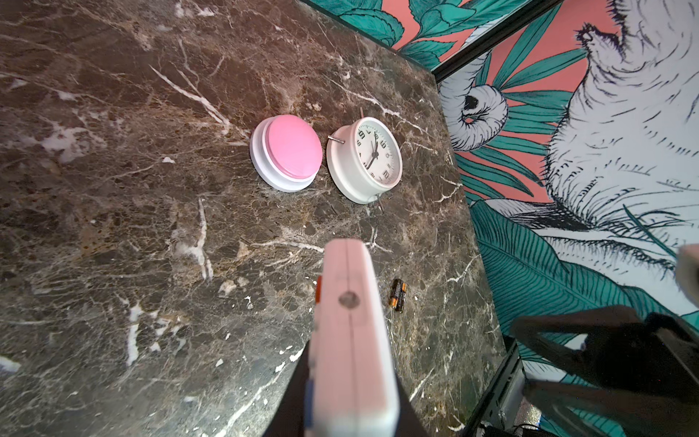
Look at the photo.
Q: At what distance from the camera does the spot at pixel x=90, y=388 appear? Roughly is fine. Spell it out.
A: Seventeen centimetres
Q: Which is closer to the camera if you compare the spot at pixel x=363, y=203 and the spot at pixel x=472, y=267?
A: The spot at pixel x=363, y=203
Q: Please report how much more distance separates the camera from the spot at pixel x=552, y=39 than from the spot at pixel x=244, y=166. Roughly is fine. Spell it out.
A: Twenty-eight centimetres
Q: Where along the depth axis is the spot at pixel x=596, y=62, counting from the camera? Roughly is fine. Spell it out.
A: Fifty-one centimetres
